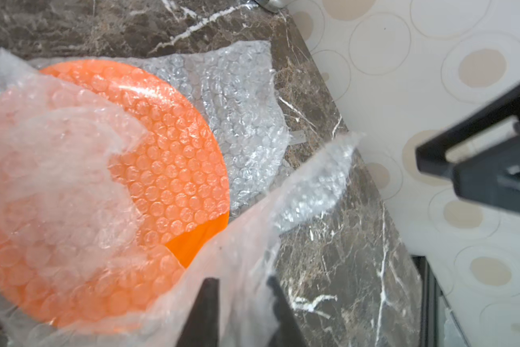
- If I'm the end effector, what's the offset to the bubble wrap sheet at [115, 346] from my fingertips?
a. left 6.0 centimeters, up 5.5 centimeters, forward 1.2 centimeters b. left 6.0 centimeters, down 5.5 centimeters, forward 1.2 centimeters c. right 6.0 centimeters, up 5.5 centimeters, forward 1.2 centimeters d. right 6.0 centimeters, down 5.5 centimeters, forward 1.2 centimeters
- b
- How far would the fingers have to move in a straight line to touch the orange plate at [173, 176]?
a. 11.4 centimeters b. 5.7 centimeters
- a
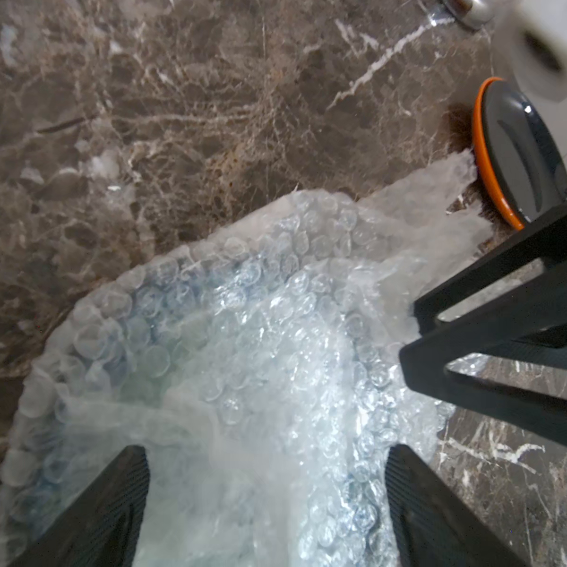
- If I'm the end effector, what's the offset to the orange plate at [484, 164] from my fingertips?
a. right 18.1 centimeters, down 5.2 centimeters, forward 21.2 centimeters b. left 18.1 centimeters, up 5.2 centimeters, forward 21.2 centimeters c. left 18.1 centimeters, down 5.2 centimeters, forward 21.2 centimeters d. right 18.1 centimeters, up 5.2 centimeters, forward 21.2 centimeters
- d
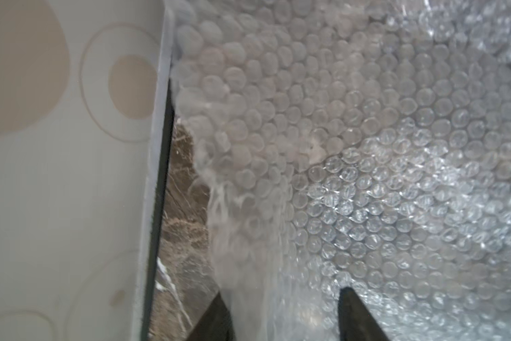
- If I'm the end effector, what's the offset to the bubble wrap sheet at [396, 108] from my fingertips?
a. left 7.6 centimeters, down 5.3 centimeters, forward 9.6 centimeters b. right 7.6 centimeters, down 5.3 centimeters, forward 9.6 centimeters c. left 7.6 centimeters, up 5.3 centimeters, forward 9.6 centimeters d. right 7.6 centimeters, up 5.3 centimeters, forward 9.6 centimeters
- d
